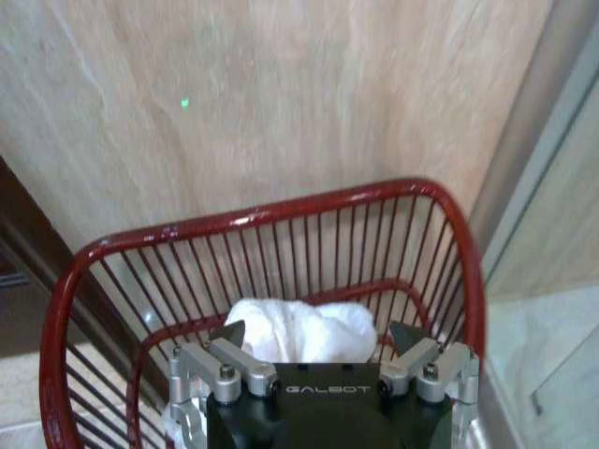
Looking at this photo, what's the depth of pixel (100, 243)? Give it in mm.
305 millimeters.
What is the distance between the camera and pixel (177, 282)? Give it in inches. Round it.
15 inches.
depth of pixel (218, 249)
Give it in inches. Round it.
14 inches.
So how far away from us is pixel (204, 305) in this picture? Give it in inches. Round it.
16 inches.
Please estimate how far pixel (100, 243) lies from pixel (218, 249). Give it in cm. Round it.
12 centimeters.
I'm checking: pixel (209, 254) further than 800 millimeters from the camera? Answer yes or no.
No.
